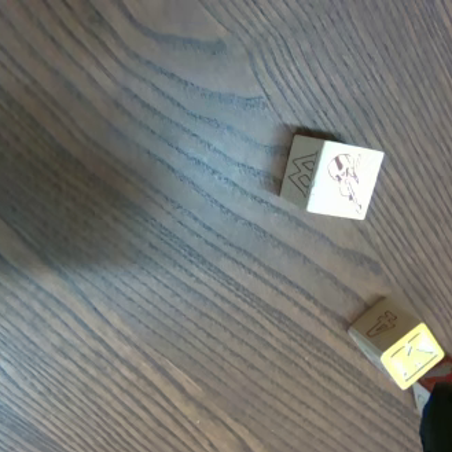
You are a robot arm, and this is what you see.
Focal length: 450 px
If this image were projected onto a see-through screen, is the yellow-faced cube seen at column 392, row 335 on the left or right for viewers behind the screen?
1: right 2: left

2: left

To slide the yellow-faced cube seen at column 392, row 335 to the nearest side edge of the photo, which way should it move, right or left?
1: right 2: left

1: right

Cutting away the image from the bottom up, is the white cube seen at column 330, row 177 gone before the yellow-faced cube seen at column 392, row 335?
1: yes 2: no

2: no

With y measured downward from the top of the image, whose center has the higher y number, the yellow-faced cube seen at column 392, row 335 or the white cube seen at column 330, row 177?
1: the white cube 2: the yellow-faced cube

2: the yellow-faced cube

